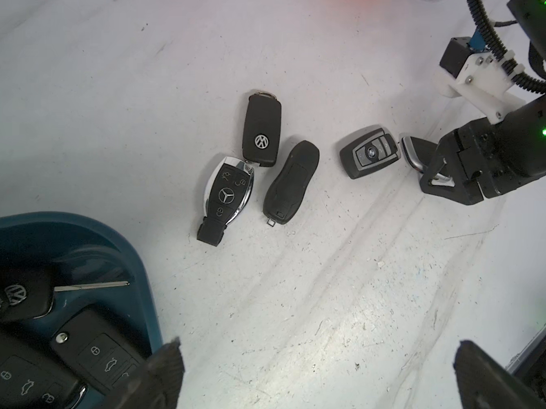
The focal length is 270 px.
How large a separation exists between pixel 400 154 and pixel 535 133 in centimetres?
12.5

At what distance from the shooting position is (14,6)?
23.6cm

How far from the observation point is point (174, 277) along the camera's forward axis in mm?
237

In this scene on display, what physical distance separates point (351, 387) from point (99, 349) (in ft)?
0.685

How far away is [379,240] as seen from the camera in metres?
0.283

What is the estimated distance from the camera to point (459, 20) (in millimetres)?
355

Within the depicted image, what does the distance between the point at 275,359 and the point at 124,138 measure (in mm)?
214

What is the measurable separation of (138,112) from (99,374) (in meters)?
0.182

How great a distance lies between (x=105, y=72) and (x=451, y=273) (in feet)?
1.282

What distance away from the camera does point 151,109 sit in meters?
0.248

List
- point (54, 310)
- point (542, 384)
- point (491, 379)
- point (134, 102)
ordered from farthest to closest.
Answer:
point (542, 384) → point (134, 102) → point (54, 310) → point (491, 379)

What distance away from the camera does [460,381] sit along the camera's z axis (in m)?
0.082

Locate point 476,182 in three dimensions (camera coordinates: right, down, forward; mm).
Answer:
(185, -19, 225)

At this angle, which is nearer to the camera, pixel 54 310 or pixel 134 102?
pixel 54 310

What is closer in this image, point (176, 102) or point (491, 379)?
point (491, 379)

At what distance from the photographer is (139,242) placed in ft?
0.769

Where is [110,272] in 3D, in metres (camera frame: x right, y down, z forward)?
(-0.117, 0.046, 0.223)

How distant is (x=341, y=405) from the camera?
0.253 m

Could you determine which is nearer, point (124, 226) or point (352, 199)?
point (124, 226)

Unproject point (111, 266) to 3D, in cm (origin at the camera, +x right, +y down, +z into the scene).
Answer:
(-11.6, 4.3, 22.3)

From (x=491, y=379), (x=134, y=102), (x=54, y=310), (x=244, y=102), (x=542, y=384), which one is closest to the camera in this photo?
(x=491, y=379)

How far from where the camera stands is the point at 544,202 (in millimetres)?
353

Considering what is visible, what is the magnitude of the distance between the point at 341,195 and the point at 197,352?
18.3 cm
